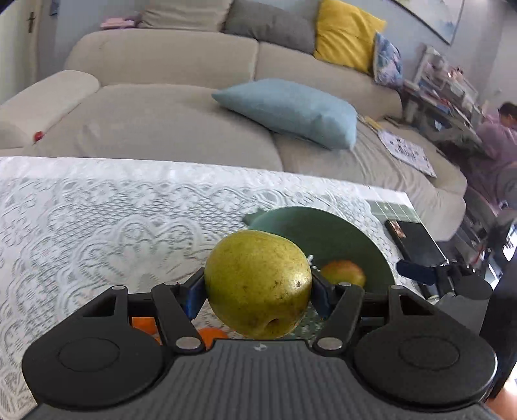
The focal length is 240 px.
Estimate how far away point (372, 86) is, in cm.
114.6
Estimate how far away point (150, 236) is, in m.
0.322
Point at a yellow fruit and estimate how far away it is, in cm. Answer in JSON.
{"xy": [257, 274], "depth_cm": 10.9}
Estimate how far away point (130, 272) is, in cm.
27.2
